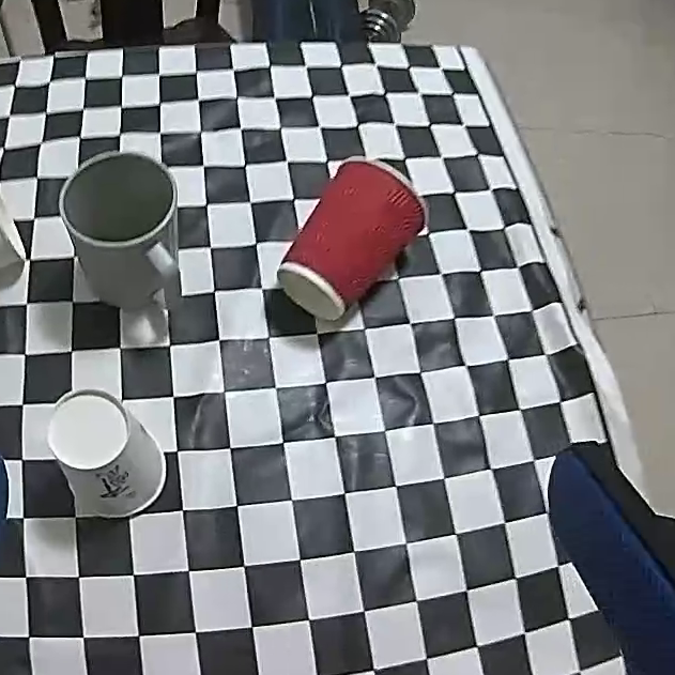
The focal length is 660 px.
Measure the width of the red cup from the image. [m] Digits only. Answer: 0.077
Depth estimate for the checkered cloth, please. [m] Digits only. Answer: 0.419
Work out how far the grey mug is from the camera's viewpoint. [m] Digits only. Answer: 0.504
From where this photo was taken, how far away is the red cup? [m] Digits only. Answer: 0.507
